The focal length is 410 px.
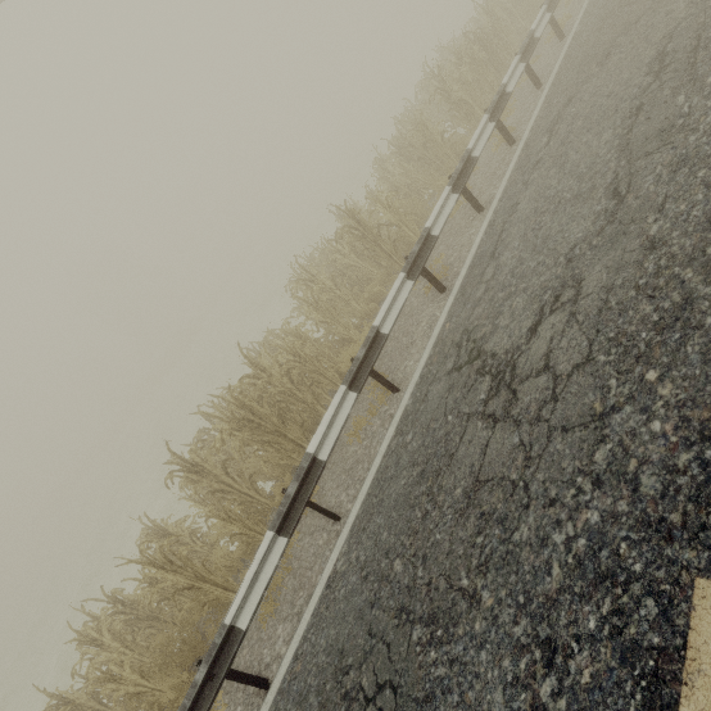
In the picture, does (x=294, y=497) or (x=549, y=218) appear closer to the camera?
(x=294, y=497)

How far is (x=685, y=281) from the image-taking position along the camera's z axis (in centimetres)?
321

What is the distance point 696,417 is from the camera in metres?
2.55

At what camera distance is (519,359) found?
422 centimetres

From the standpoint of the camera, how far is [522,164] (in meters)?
7.19

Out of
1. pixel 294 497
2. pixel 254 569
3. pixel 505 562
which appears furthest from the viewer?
pixel 294 497

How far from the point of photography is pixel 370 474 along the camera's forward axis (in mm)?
5248

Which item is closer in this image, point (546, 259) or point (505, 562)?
point (505, 562)

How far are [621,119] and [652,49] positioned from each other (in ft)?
5.04

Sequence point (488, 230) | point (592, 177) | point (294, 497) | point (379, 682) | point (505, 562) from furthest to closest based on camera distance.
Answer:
point (488, 230)
point (592, 177)
point (294, 497)
point (379, 682)
point (505, 562)

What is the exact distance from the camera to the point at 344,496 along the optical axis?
5.68 metres

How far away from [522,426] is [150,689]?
630cm

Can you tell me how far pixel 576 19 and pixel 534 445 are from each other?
11.2 meters

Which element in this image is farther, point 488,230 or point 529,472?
point 488,230

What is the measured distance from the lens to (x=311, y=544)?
18.4ft

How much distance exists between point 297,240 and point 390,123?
37.2 feet

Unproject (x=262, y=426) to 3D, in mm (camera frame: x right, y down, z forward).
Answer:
(-1445, 1127, 6453)

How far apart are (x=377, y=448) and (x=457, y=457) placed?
5.80 ft

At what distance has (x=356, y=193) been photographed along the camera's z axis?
24874 millimetres

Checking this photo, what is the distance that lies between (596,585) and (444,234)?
7338mm
